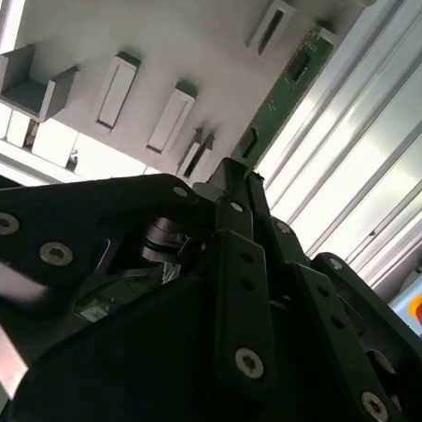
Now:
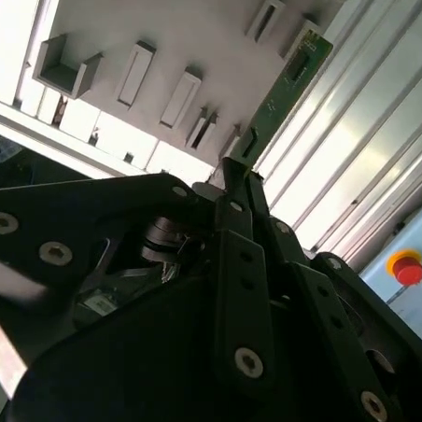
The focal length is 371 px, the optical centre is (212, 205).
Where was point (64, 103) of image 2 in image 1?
[37, 123]
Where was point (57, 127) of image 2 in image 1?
[29, 150]
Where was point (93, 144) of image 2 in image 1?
[72, 169]
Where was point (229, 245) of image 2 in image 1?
on the gripper
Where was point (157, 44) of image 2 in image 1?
[142, 56]
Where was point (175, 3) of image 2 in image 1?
[163, 7]
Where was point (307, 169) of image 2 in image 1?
[318, 198]
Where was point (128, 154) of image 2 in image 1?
hidden
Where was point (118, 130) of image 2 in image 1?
[99, 154]
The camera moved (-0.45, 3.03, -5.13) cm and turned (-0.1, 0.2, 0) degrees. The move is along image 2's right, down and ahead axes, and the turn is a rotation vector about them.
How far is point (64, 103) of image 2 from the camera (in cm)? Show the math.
Match in image 1: (37, 123)
Lens distortion: small
Corrected for the turn = (37, 123) rotated by (0.1, -0.2, 0) degrees = (35, 122)
Disparity in x = 35 - 64 = -29 px
Pixels from centre = 35 - 212 = -177 px
Depth = (focal length * move right - pixels from centre * move ahead) / disparity = (371 * (-0.45) - (-177) * (-5.13)) / (-29) = (-166.95 - 908.01) / (-29) = -1074.96 / (-29) = 37.1 cm
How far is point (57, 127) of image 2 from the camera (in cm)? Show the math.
Match in image 1: (29, 150)
Lens distortion: small
Corrected for the turn = (29, 150) rotated by (0.1, -0.2, 0) degrees = (27, 149)
Disparity in x = 27 - 57 = -30 px
Pixels from centre = 27 - 212 = -185 px
Depth = (focal length * move right - pixels from centre * move ahead) / disparity = (371 * (-0.45) - (-185) * (-5.13)) / (-30) = (-166.95 - 949.05) / (-30) = -1116 / (-30) = 37.2 cm
